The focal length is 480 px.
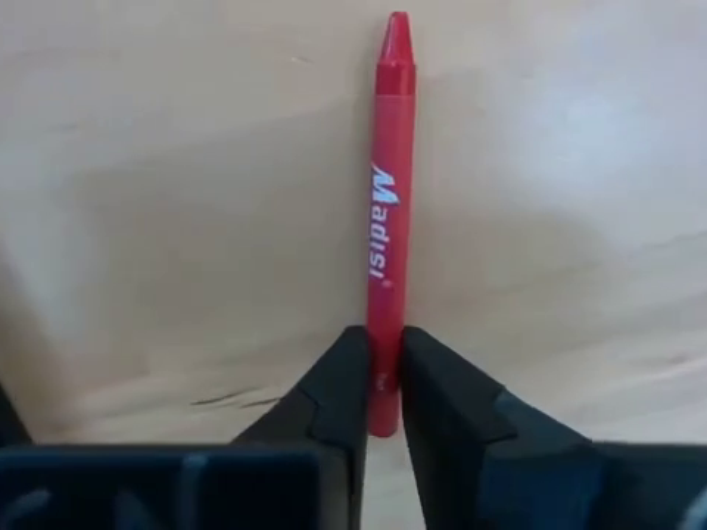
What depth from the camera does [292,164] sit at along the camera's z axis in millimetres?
92

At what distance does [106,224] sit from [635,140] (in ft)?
0.351

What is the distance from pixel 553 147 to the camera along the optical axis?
0.096 meters

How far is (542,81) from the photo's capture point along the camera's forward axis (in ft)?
0.301

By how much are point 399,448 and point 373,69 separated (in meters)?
0.085

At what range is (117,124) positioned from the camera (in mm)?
87

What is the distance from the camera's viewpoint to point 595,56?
0.091m

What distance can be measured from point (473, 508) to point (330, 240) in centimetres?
5.5

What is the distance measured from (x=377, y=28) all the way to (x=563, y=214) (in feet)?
0.174

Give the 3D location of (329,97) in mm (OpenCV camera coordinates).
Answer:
(-5, -31, 89)

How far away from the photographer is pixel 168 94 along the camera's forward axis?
0.086 metres

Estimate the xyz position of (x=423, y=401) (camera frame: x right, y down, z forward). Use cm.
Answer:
(1.2, 2.3, 8.0)

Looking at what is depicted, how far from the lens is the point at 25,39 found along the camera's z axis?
8.1cm

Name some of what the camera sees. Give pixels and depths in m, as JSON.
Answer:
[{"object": "red crayon", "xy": [386, 221], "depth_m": 0.090}]

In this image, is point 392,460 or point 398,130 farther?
point 392,460

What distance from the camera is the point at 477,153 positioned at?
93 millimetres

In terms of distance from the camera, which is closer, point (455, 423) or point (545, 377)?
point (455, 423)

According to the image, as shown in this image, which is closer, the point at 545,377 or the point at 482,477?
the point at 482,477
